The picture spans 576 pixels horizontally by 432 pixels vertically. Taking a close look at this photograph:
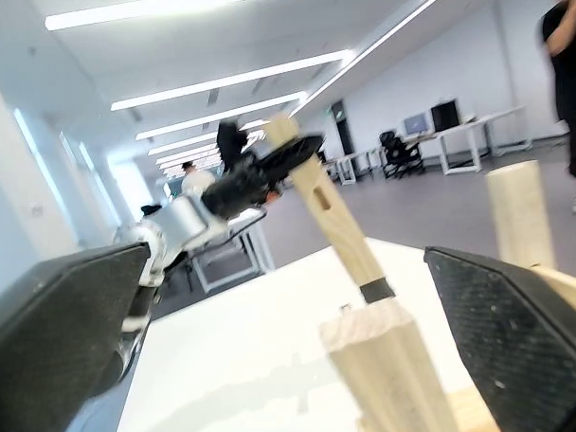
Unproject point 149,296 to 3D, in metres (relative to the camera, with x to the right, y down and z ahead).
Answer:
(-0.157, 0.091, 0.321)

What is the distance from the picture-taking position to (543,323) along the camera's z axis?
0.168ft

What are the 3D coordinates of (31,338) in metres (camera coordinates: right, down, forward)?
(-0.046, 0.022, 0.051)

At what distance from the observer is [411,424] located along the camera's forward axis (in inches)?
6.19

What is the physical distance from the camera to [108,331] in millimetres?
73

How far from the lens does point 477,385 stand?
71 millimetres

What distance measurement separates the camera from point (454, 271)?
0.259 feet

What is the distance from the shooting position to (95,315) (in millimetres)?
68

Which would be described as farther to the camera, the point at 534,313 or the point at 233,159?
the point at 233,159

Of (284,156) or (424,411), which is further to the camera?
(284,156)

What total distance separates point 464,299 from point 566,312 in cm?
2.4

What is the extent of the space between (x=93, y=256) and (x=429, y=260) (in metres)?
0.10

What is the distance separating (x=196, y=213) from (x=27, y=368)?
0.886ft

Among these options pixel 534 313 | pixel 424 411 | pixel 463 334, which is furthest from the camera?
pixel 424 411

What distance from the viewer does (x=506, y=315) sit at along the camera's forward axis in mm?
61

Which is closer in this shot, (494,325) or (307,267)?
(494,325)

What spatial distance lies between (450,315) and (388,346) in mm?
78

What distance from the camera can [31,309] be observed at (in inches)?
2.02

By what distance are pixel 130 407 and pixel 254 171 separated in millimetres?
442

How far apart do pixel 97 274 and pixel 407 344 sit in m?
0.15

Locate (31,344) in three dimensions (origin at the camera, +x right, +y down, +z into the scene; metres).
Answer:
(-0.046, 0.023, 0.051)

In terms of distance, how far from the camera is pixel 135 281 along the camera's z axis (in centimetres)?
8.7

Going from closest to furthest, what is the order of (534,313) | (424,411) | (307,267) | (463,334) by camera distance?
(534,313), (463,334), (424,411), (307,267)
